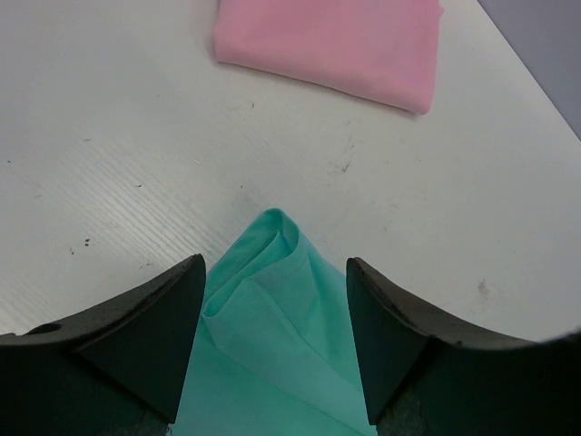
Q: So how far away from us is pixel [360, 64] in this picture, in cm? Roughly is fine. Digits only.
A: 30
Q: what's the real distance pixel [250, 284] to pixel [321, 263]
Answer in cm. Roughly is fine. Digits only.
A: 6
Q: What depth would a depth sensor at the camera report for pixel [57, 258], in cm? Roughly is fine. Digits only.
A: 23
Q: Of pixel [146, 32] and pixel [44, 191], which is a longer way from the camera?
A: pixel [146, 32]
